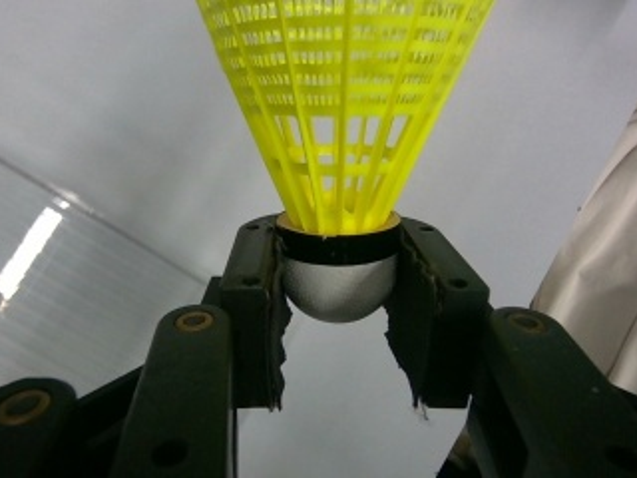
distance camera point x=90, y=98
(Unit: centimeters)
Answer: Somewhere near 24 centimeters.
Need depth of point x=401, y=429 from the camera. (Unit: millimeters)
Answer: The camera is 281 millimeters from point x=401, y=429.
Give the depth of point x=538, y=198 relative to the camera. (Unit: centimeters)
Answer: 30 centimeters or so.
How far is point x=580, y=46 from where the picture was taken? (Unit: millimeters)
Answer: 306 millimeters from the camera.
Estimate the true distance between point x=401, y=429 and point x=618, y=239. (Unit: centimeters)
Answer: About 21 centimeters, straight-line.
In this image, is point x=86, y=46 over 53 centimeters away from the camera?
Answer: No
